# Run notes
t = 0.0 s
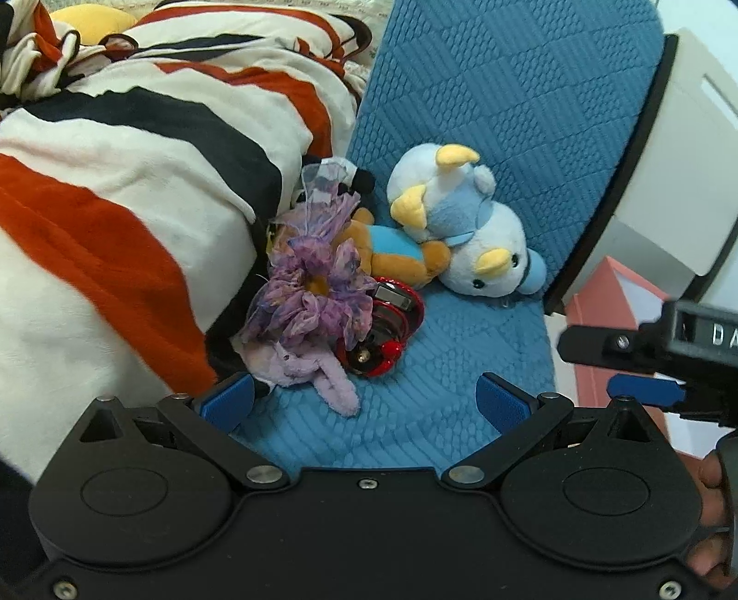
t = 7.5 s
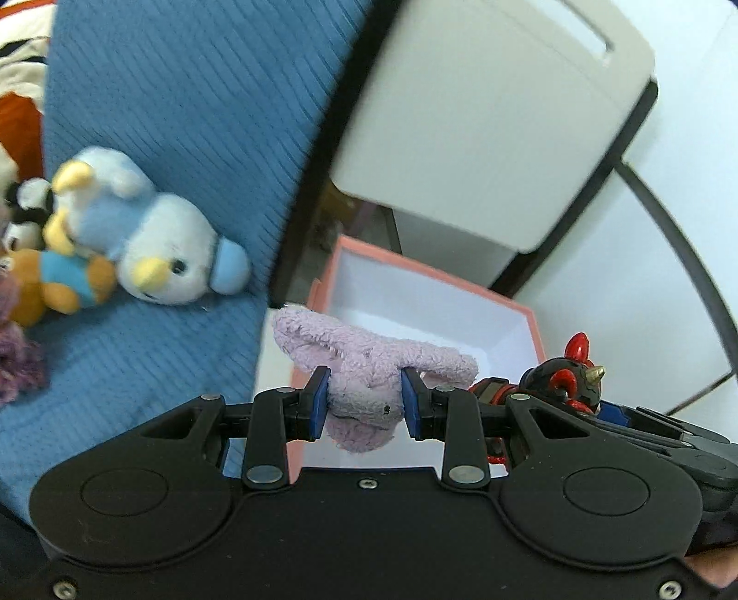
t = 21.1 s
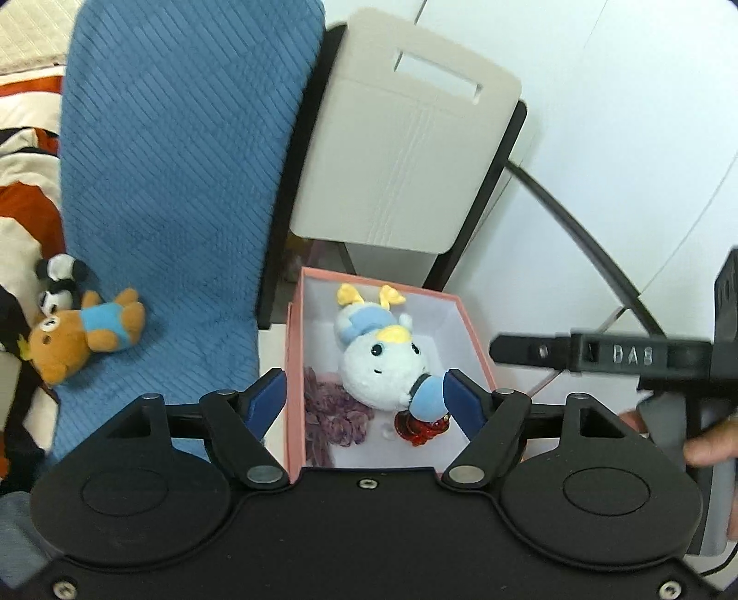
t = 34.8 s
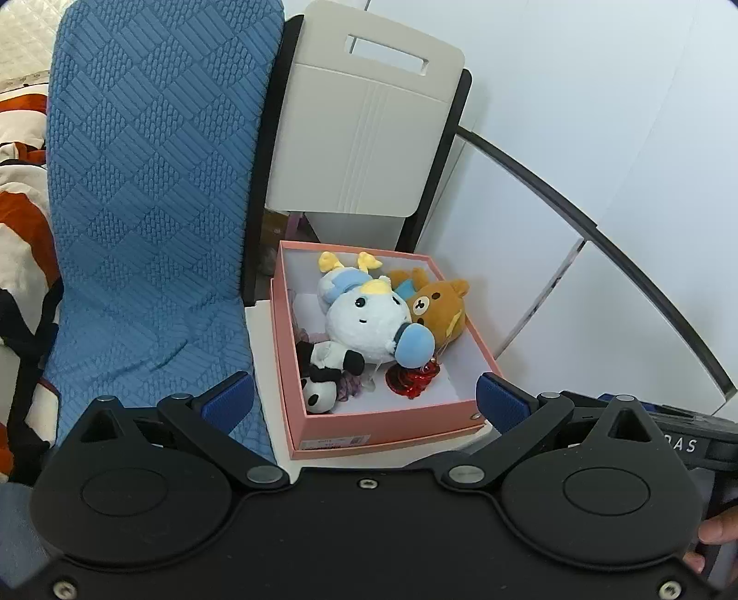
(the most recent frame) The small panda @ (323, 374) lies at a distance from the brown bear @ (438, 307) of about 22.8 cm.
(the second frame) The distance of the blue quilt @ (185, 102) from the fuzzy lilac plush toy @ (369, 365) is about 31.9 cm.
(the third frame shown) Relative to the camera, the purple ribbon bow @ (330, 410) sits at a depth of 49.3 cm.
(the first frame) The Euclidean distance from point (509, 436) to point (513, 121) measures 44.6 cm.
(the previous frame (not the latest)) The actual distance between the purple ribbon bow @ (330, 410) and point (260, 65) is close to 47.6 cm.
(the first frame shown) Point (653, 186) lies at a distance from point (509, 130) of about 28.4 cm.
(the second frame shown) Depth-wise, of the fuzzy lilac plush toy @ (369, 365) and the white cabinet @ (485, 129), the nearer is the fuzzy lilac plush toy.
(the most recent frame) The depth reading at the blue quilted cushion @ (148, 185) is 44.4 cm.
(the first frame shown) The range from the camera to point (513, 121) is 39.4 cm.
